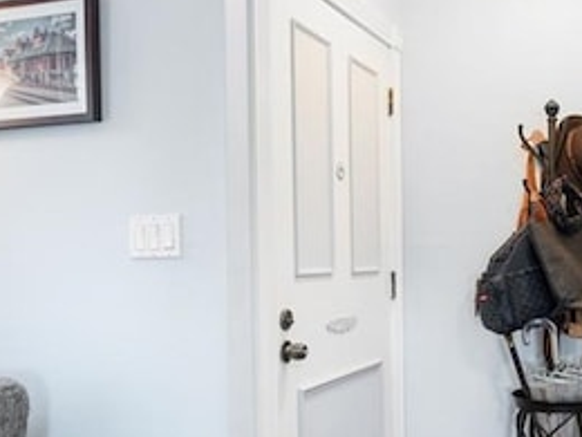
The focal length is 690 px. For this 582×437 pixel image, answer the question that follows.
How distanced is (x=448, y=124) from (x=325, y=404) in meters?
1.21

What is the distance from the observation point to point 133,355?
1975 mm

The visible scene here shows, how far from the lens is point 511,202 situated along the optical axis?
2573 mm

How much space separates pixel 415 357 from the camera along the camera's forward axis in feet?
9.05

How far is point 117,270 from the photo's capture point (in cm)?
201

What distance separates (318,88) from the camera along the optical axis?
90.3 inches

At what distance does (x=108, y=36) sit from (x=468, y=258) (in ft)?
4.83

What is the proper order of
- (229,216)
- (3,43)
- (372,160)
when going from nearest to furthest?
1. (229,216)
2. (3,43)
3. (372,160)

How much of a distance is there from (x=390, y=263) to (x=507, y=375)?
64cm

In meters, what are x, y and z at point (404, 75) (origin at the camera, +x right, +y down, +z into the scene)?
(0.47, -0.58, 2.83)

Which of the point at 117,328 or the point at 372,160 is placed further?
the point at 372,160

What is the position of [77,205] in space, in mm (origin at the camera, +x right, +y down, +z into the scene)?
(-565, -31, 2083)

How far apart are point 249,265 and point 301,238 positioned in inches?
11.7

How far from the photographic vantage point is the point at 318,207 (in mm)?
2274

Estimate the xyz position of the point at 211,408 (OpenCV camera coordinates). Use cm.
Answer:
(-19, 49, 184)

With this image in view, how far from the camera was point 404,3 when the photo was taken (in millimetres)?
2856

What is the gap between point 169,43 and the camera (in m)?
1.95

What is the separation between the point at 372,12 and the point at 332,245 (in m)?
0.91

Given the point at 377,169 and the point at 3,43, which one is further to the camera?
the point at 377,169

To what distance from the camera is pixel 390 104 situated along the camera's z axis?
2763mm

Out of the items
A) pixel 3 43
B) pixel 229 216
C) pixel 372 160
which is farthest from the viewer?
pixel 372 160

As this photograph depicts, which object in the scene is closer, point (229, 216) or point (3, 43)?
point (229, 216)

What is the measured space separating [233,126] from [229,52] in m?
0.19
